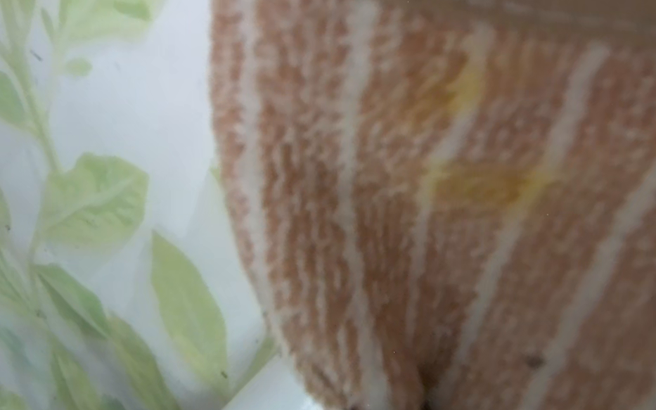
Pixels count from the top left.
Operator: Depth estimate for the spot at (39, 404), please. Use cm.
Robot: 23.8 centimetres, roughly.
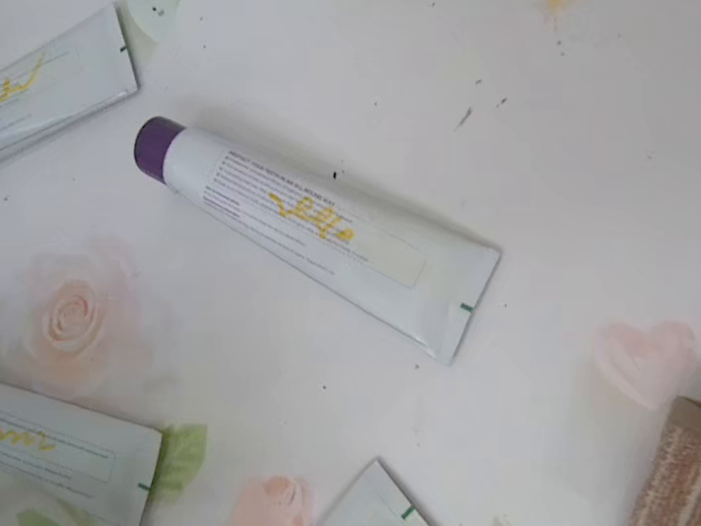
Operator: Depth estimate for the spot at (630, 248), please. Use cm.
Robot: 26.3 centimetres, roughly.
